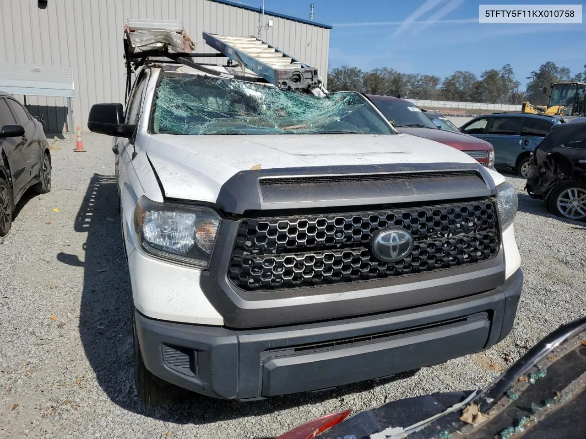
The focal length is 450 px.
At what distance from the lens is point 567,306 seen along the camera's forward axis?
160 inches

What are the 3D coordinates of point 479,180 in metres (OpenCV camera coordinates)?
(0.99, -0.21, 2.38)

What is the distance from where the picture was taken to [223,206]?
6.33ft

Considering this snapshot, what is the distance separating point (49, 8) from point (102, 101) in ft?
12.2

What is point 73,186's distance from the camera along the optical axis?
327 inches

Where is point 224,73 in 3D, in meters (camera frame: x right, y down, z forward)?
(-0.62, -1.32, 4.02)

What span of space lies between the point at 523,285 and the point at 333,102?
8.75 feet

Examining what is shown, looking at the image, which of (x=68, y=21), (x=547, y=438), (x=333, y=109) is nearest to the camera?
(x=547, y=438)

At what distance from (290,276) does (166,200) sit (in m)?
0.67

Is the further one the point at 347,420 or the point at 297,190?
the point at 297,190

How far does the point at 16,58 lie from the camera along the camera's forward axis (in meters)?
16.8

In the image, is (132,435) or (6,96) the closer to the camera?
(132,435)

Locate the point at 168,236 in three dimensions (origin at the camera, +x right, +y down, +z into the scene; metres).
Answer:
(-0.55, 0.08, 1.98)

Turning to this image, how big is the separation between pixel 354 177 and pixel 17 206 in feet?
21.0

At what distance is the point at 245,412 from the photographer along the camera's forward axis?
254 centimetres

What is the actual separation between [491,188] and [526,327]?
1883 mm

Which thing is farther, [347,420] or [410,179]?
[410,179]

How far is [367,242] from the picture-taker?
81.4 inches

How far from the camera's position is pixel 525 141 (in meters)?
11.4

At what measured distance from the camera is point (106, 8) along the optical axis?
57.3 ft

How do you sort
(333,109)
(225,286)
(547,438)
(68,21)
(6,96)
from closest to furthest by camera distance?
(547,438) < (225,286) < (333,109) < (6,96) < (68,21)

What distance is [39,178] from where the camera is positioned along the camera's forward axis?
7.12 m

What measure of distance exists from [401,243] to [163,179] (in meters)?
1.18
